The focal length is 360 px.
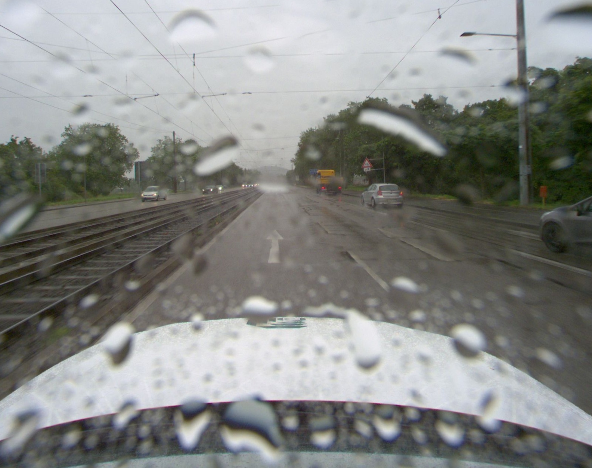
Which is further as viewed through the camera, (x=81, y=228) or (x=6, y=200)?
(x=6, y=200)

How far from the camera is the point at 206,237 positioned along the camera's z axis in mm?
9524

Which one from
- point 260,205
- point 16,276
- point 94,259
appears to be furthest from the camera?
point 260,205

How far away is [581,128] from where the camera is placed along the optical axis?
13.7m

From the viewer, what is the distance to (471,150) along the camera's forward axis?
20735 millimetres

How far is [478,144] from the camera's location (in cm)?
1951

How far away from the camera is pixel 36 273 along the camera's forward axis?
646 centimetres

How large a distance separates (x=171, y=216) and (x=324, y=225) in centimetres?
796

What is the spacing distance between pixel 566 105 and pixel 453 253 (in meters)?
8.68

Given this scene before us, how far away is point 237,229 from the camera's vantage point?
11649mm

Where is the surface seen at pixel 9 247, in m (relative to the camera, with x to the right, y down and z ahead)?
(-8.04, 0.38, 9.73)

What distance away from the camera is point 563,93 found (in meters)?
11.9

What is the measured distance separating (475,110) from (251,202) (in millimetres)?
36736

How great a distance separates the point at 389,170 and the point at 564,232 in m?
32.9

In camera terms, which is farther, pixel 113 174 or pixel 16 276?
pixel 113 174

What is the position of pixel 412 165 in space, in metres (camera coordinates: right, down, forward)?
(9.54, -5.78, 30.40)

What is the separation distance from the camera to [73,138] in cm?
6952

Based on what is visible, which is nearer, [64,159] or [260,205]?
[260,205]

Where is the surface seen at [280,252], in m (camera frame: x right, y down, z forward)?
(-0.38, 0.36, 8.07)

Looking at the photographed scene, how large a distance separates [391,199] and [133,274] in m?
16.3

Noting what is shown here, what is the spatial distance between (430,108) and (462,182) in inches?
482

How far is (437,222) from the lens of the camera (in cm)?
1332

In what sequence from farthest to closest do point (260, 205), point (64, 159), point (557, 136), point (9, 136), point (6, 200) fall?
point (64, 159) → point (9, 136) → point (6, 200) → point (260, 205) → point (557, 136)
